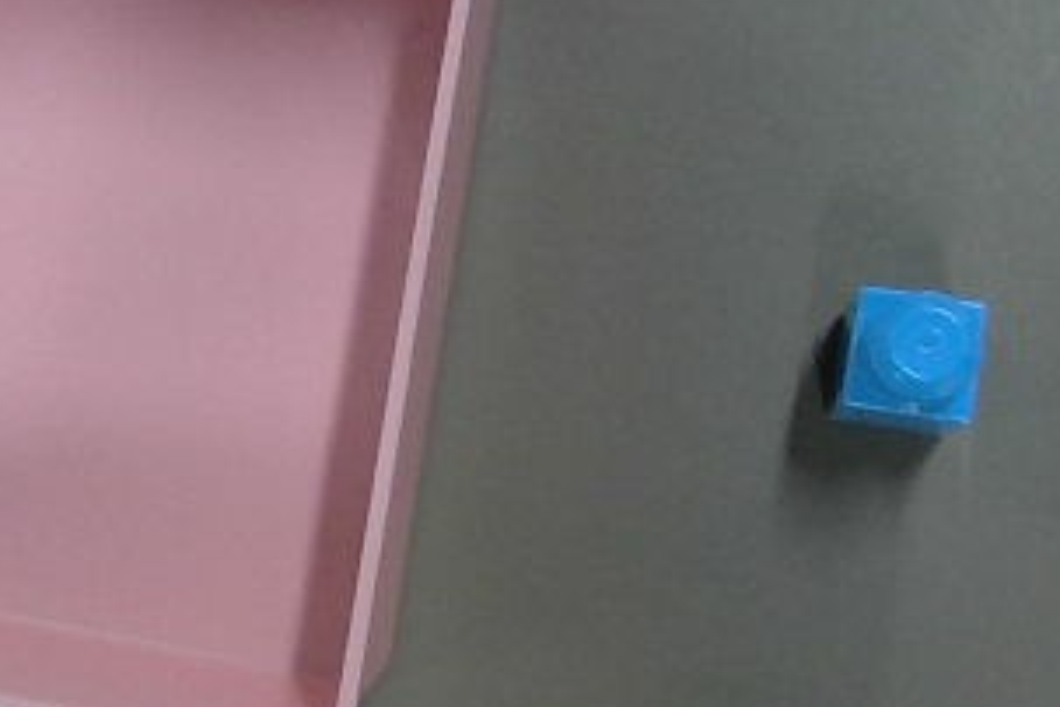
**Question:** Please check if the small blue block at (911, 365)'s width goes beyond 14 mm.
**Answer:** yes

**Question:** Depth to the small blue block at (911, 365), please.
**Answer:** 389 mm

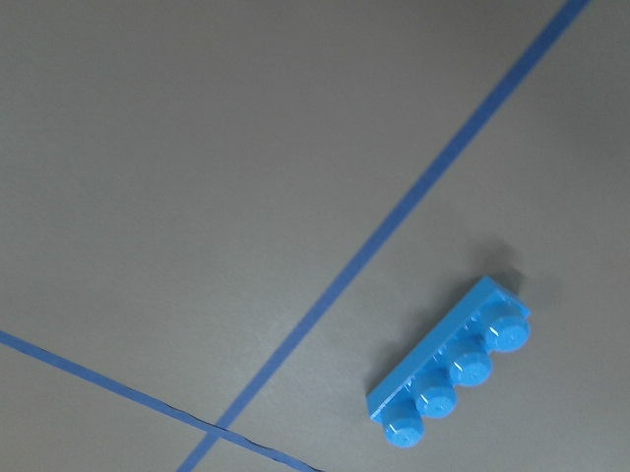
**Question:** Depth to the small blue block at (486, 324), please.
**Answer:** 274 mm

